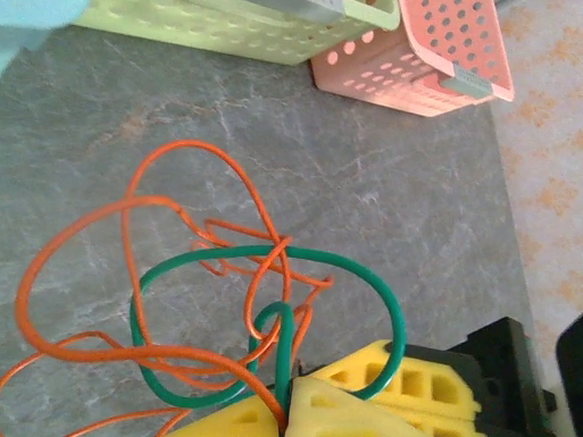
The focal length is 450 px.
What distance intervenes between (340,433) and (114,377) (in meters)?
0.15

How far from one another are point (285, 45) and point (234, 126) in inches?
2.40

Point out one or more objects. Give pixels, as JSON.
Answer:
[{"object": "orange cable", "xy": [80, 234]}, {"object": "green cable", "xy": [389, 294]}]

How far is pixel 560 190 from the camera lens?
0.68 m

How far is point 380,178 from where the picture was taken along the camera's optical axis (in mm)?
386

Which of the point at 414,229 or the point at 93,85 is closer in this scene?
the point at 93,85

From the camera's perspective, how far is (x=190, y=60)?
259 mm

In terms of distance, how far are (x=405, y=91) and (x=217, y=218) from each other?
0.688 ft

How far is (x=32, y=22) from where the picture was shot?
11.1 centimetres

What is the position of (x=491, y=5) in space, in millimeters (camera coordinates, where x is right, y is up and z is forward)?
(191, 203, 439)

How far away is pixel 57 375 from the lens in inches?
6.80

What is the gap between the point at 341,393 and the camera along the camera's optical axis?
8.3 centimetres

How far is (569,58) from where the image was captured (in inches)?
26.71

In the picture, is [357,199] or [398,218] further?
[398,218]

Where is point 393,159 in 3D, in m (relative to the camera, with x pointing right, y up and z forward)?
(0.092, 0.053, 0.410)

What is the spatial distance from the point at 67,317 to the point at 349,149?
0.811ft

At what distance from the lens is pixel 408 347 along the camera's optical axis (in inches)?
6.67

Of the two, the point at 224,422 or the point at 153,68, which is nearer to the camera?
the point at 224,422
